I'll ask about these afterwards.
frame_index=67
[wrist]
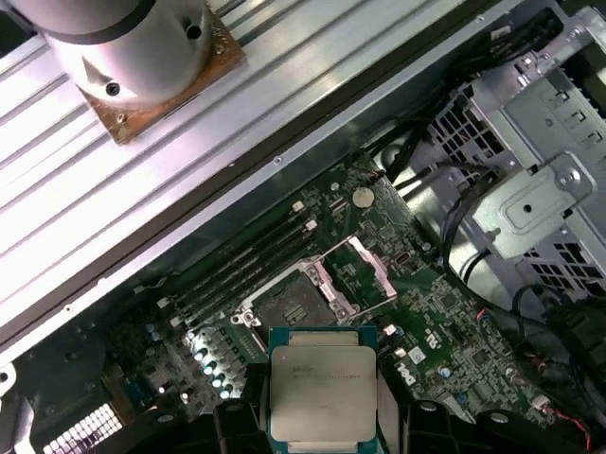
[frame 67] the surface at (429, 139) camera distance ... 14.4 inches
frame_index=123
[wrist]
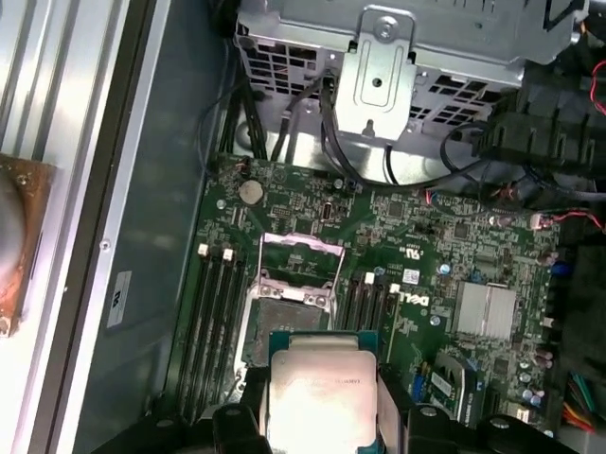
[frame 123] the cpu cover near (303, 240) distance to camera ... 10.6 inches
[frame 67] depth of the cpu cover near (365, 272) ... 13.6 inches
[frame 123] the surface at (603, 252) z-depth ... 10.7 inches
